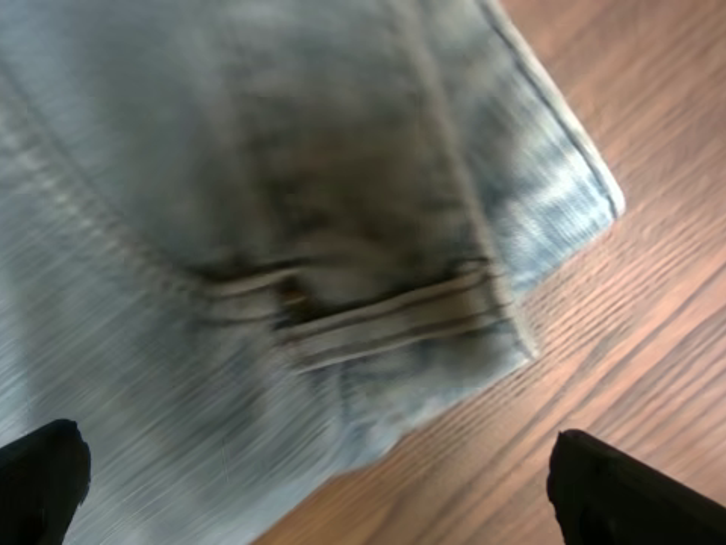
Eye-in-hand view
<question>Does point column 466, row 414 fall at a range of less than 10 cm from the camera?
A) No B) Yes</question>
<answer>A</answer>
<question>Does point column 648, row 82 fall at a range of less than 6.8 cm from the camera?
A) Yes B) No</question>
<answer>B</answer>
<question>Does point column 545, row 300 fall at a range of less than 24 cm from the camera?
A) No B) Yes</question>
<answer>B</answer>
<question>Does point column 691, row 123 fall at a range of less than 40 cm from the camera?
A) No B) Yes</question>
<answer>B</answer>
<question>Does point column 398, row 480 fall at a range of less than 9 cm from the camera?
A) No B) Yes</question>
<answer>A</answer>
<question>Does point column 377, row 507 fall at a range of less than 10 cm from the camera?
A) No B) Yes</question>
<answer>A</answer>
